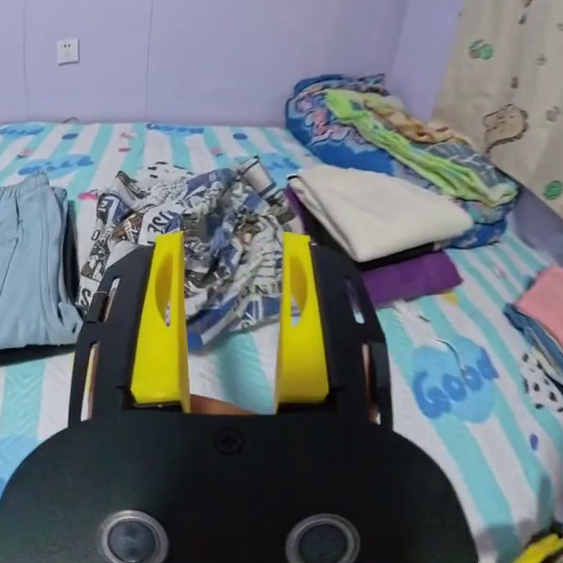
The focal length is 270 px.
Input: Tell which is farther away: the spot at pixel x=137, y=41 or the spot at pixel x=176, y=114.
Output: spot at pixel x=176, y=114
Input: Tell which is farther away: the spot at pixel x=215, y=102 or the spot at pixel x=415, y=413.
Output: spot at pixel x=215, y=102
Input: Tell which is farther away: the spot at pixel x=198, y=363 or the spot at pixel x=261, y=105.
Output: spot at pixel x=261, y=105
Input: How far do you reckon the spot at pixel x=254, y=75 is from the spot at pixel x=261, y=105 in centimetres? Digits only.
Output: 16.6
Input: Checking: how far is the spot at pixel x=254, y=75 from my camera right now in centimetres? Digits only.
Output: 109.1
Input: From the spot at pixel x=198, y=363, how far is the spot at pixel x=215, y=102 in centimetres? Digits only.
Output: 126.8
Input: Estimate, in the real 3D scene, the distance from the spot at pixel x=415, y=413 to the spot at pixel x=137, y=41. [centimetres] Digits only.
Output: 157.0
